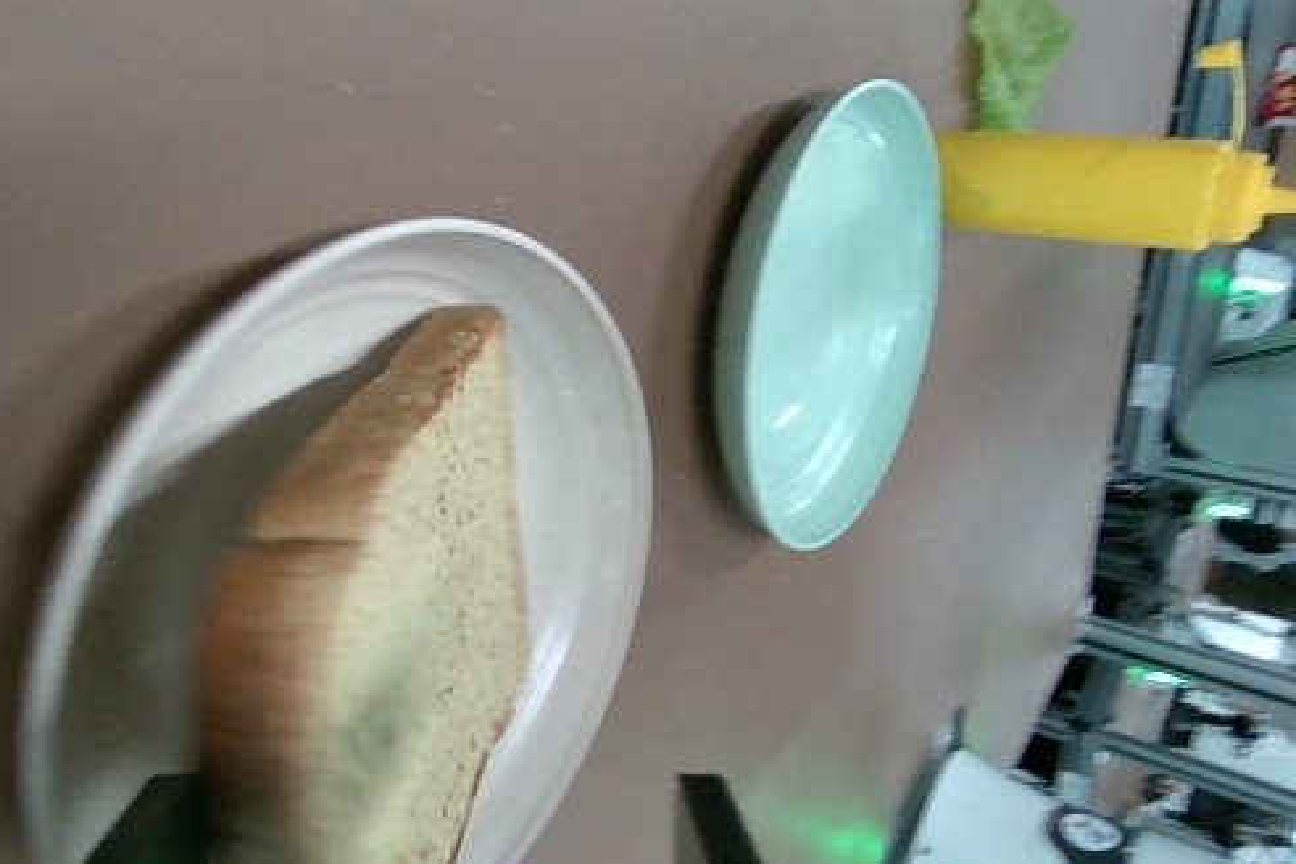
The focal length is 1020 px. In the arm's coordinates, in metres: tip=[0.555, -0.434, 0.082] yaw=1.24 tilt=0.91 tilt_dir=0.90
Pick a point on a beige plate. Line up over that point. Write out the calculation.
Beige plate: at (583, 404)
Going straight down, the gripper lands at: (343, 757)
Offset right in the picture ≈ 0.145 m
Offset up in the picture ≈ 0.014 m
Picture right, in the arm's axes = (cos(yaw), sin(yaw)) = (cos(1.24), sin(1.24)) = (0.325, 0.946)
Picture up, in the arm's axes = (-sin(yaw), cos(yaw)) = (-0.946, 0.325)
Move = offset right × picture right + offset up × picture up = 0.145 × (0.325, 0.946) + 0.014 × (-0.946, 0.325) = (0.034, 0.142) m
Target = tip + move = (0.555, -0.434) + (0.034, 0.142) = (0.589, -0.292) m
Length of the move = √(0.034² + 0.142²) = 0.146 m
Already lined up (within 0.02 m)? 0.146 ≥ 0.02, so no
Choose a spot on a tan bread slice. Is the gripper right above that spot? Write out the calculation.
Tan bread slice: at (364, 707)
Going straight down, the gripper lands at: (343, 757)
Offset right in the picture ≈ 0.008 m
Offset up in the picture ≈ 0.004 m
Picture right, in the arm's axes = (cos(yaw), sin(yaw)) = (cos(1.24), sin(1.24)) = (0.325, 0.946)
Picture up, in the arm's axes = (-sin(yaw), cos(yaw)) = (-0.946, 0.325)
Move = offset right × picture right + offset up × picture up = 0.008 × (0.325, 0.946) + 0.004 × (-0.946, 0.325) = (-0.001, 0.009) m
Target = tip + move = (0.555, -0.434) + (-0.001, 0.009) = (0.554, -0.425) m
Length of the move = √((-0.001)² + 0.009²) = 0.009 m
Lined up (within 0.02 m)? 0.009 < 0.02, so yes
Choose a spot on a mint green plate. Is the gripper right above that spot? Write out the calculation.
Mint green plate: at (836, 314)
Going straight down, the gripper lands at: (343, 757)
Offset right in the picture ≈ 0.358 m
Offset up in the picture ≈ -0.003 m
Picture right, in the arm's axes = (cos(yaw), sin(yaw)) = (cos(1.24), sin(1.24)) = (0.325, 0.946)
Picture up, in the arm's axes = (-sin(yaw), cos(yaw)) = (-0.946, 0.325)
Move = offset right × picture right + offset up × picture up = 0.358 × (0.325, 0.946) + (-0.003) × (-0.946, 0.325) = (0.119, 0.338) m
Target = tip + move = (0.555, -0.434) + (0.119, 0.338) = (0.674, -0.096) m
Length of the move = √(0.119² + 0.338²) = 0.358 m
Lined up (within 0.02 m)? 0.358 ≥ 0.02, so no
